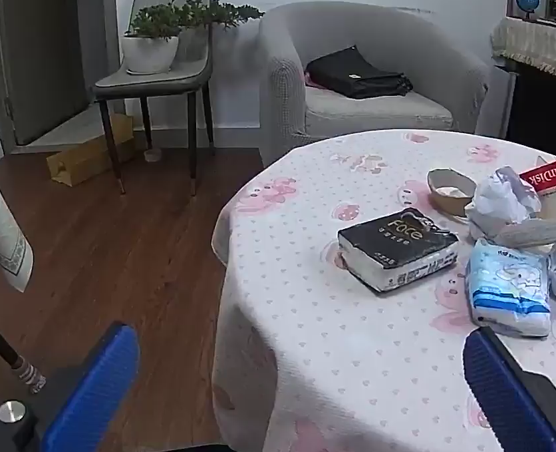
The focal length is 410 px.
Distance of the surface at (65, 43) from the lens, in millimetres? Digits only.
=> 2323
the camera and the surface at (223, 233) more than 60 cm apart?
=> no
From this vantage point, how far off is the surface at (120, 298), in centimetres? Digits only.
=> 100.9
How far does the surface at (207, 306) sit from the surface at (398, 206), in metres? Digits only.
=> 0.731
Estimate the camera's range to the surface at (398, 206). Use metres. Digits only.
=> 0.351
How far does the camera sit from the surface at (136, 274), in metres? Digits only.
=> 1.096
